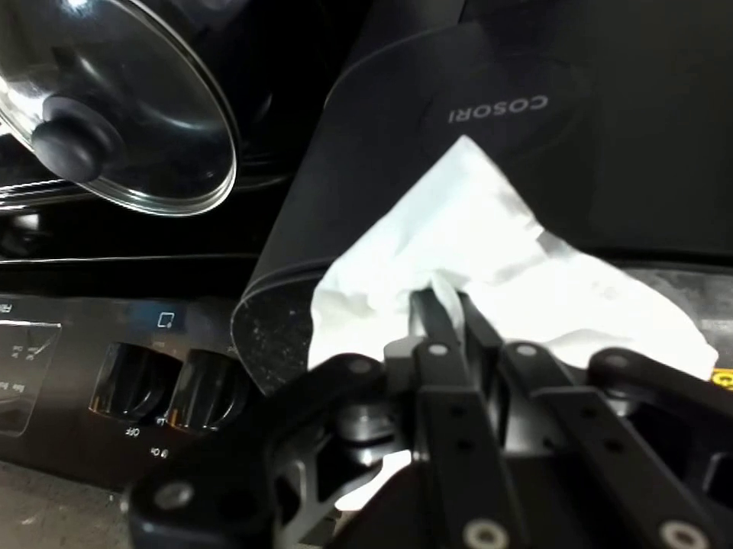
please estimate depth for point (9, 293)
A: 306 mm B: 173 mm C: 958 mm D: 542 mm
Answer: D
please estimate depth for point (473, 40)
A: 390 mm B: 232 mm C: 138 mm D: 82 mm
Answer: B
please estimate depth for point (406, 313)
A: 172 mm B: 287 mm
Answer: A
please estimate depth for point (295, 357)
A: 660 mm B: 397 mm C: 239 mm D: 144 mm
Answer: C
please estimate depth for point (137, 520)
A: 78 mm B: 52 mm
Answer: A
